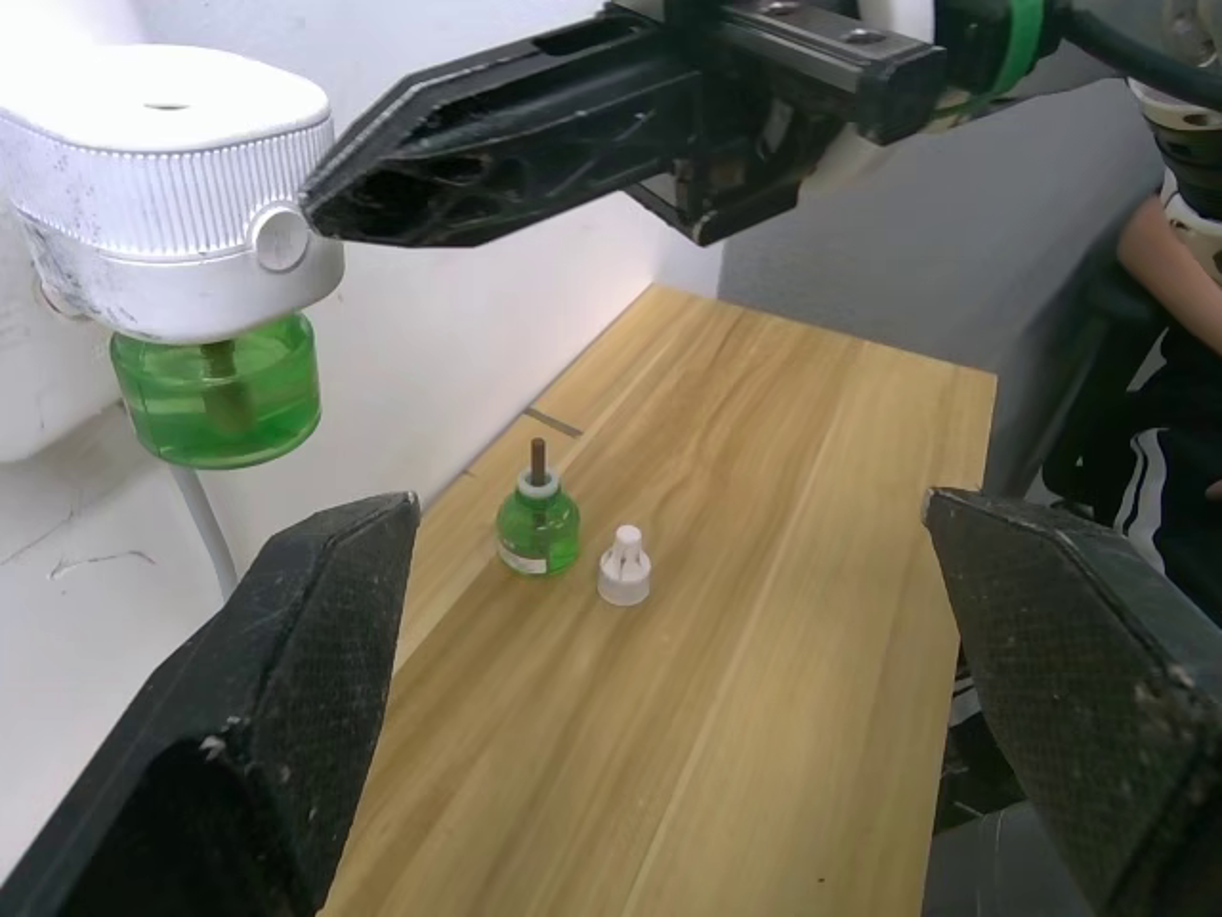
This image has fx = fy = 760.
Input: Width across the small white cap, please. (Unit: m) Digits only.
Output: 0.027
